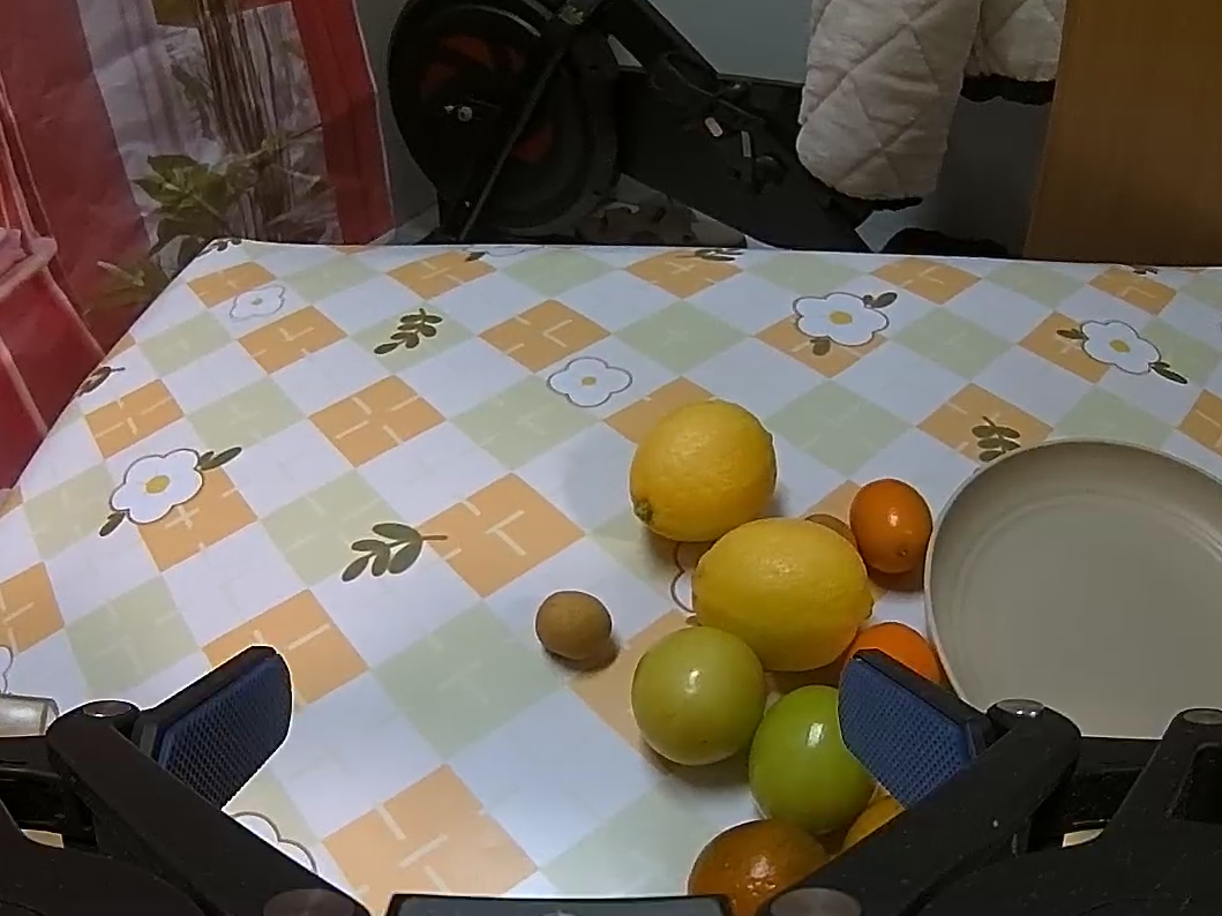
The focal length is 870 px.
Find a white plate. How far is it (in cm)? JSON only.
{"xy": [1103, 582], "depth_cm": 32.0}
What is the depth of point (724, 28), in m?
1.325
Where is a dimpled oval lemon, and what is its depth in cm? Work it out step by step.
Position in the image: (699, 478)
Edges: (630, 483), (774, 459)
Size in the image = sqrt((774 - 630)^2 + (483 - 459)^2) = 146 px
Physical size: about 6.0 cm
Depth = focal length * physical size / size in the image = 870 * 6.0 / 146 = 35.8 cm
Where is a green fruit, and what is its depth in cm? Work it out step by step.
Position in the image: (699, 691)
Edges: (631, 696), (765, 696)
Size in the image = 765 - 631 = 134 px
Physical size: about 4.5 cm
Depth = focal length * physical size / size in the image = 870 * 4.5 / 134 = 29.2 cm
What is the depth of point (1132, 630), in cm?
30.1
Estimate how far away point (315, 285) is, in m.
0.561
